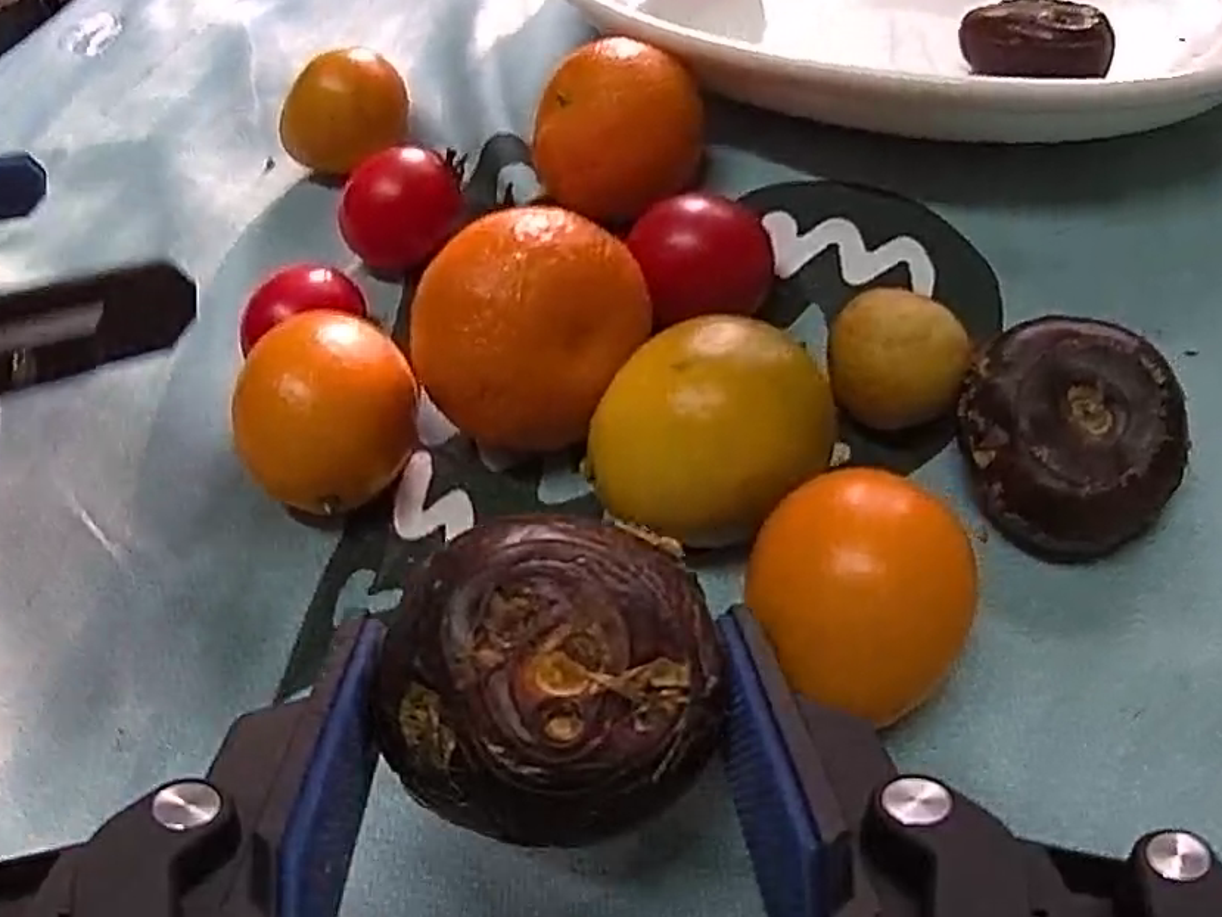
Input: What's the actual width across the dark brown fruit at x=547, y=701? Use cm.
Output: Approximately 4.2 centimeters.
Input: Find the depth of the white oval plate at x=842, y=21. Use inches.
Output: Roughly 10.0 inches from the viewpoint.
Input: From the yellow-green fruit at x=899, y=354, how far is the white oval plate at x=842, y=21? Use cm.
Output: About 15.2 centimeters, straight-line.
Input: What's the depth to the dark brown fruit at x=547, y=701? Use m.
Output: It's about 0.101 meters away.
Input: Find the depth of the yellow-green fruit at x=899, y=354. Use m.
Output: 0.154 meters, roughly.
